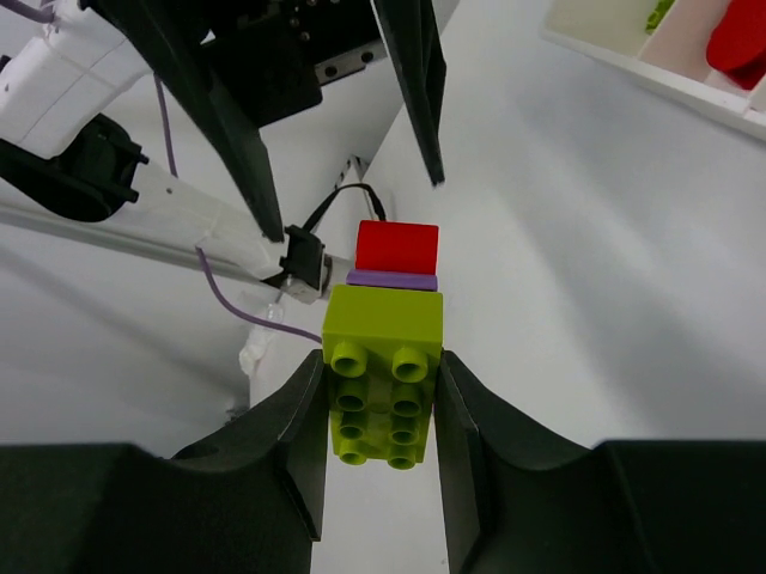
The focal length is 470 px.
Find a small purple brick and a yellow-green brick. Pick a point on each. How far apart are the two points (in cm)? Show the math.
Small purple brick: pixel (381, 278), depth ≈ 15.9 cm
Yellow-green brick: pixel (381, 334), depth ≈ 11.9 cm
Difference across the image ≈ 1.5 cm
Depth difference = 15.9 − 11.9 = 4.0 cm
Total distance = √(difference across the image² + depth difference²) = √(1.5² + 4.0²) = 4.3 cm
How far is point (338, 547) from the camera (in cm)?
61.9
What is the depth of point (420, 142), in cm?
19.5
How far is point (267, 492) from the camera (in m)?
0.065
